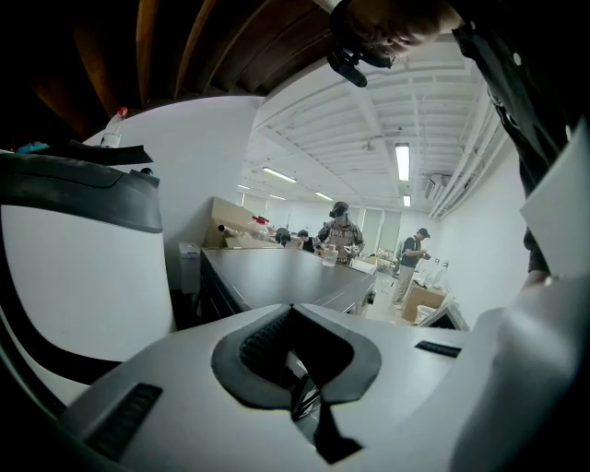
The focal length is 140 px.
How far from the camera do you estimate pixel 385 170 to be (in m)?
2.557

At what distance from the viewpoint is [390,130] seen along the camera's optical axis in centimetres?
145.4

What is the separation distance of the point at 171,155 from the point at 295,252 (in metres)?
1.344

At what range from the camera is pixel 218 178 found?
1.291 metres

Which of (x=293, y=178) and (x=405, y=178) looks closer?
(x=405, y=178)

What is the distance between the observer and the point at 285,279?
400mm

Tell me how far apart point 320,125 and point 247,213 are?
1.775m

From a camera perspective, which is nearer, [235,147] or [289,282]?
[289,282]

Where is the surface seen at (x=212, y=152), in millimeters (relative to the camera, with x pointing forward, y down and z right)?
(1157, -833, -787)

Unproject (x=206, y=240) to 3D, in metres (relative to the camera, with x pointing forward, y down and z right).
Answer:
(1.106, 0.036, -0.737)

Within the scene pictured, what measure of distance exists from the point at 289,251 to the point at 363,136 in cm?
227.3

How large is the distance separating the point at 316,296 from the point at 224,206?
1.362m

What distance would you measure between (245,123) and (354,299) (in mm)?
1881

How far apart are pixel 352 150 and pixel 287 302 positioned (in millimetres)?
2921

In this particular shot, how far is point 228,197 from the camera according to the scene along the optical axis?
143.1 cm

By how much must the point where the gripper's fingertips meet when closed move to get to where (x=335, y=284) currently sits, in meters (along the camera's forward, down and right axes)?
(0.314, 0.103, 0.132)

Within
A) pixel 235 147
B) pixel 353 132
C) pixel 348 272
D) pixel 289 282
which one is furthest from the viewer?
pixel 353 132

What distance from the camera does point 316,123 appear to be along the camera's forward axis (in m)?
1.801

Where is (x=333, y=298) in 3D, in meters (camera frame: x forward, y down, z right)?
(0.329, 0.159, 0.106)

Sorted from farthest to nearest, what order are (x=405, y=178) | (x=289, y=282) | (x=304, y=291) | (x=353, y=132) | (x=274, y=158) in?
(x=274, y=158), (x=405, y=178), (x=353, y=132), (x=289, y=282), (x=304, y=291)

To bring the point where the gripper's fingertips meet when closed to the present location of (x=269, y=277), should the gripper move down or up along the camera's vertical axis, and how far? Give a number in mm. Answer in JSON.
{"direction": "down", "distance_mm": 68}

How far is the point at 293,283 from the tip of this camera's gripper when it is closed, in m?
0.289

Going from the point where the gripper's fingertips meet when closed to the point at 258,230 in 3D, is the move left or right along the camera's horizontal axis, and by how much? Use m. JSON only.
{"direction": "left", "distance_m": 0.266}

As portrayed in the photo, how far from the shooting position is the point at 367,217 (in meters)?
4.381

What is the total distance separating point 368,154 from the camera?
88.19 inches

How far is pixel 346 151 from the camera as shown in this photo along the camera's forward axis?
238.4 centimetres

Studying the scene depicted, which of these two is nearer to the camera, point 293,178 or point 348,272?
point 348,272
